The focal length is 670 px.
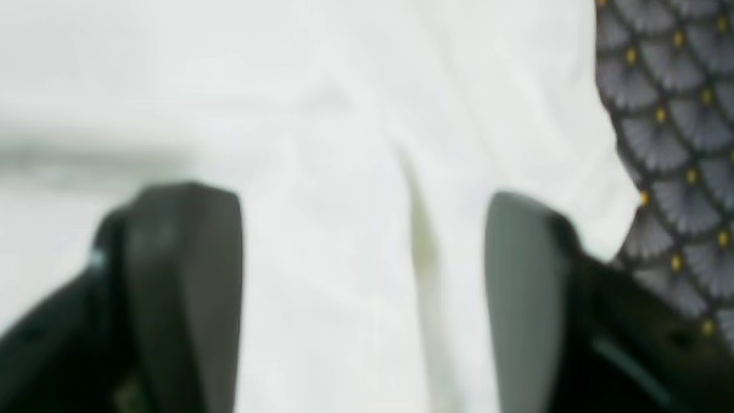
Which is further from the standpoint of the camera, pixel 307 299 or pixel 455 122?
pixel 455 122

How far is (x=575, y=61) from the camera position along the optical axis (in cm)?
27.8

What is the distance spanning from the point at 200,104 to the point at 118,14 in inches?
1.60

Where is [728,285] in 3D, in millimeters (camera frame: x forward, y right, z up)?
(265, 144, -32)

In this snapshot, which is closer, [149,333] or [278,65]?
[149,333]

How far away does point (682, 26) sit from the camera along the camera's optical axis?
30.3 centimetres

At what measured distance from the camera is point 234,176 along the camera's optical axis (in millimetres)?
221

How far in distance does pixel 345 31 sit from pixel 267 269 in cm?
9.7

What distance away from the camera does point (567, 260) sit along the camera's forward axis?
0.090m

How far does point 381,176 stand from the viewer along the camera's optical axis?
235mm

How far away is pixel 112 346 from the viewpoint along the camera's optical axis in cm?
8.1

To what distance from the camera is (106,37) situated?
8.93 inches

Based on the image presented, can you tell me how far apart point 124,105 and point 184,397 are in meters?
0.156

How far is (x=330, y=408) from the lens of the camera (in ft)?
0.619

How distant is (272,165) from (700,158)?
0.179 metres

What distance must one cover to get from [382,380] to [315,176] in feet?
0.242

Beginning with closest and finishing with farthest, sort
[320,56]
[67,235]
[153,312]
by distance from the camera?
[153,312] < [67,235] < [320,56]

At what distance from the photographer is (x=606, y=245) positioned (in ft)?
0.818

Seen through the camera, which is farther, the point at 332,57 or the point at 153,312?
the point at 332,57

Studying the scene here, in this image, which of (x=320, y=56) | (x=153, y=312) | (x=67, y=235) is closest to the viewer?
(x=153, y=312)

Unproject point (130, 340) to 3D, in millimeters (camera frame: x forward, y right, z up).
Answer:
(81, -29, -17)

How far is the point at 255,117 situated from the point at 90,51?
5.6 centimetres

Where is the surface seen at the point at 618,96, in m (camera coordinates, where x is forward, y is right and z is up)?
(0.281, 0.103, 0.044)
